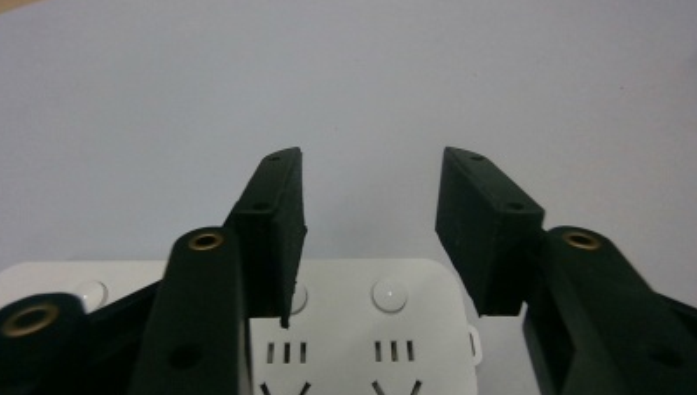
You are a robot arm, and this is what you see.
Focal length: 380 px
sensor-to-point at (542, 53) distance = 29.1 centimetres
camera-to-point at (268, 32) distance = 30.2 centimetres
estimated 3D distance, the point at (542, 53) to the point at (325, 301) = 25.8 centimetres
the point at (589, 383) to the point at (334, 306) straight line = 11.3 centimetres
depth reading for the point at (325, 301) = 16.0 centimetres
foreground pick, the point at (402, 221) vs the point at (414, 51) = The point at (402, 221)
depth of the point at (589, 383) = 5.6 centimetres
